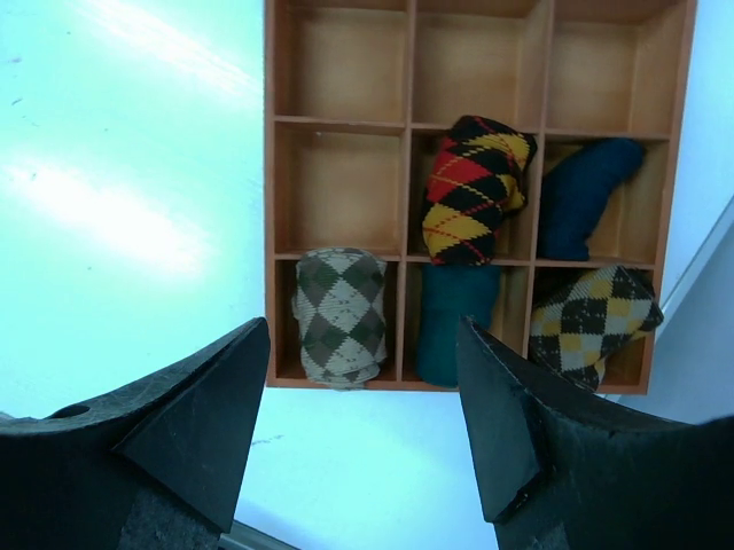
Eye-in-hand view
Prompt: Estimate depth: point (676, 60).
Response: Around 28.3 centimetres

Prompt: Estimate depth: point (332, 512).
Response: Around 37.1 centimetres

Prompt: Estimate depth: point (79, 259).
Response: Around 33.2 centimetres

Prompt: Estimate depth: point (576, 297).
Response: Around 29.8 centimetres

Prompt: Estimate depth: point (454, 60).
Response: Around 31.7 centimetres

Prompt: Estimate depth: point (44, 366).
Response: Around 34.3 centimetres

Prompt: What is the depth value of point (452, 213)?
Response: Around 27.2 centimetres

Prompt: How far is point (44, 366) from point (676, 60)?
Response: Around 49.6 centimetres

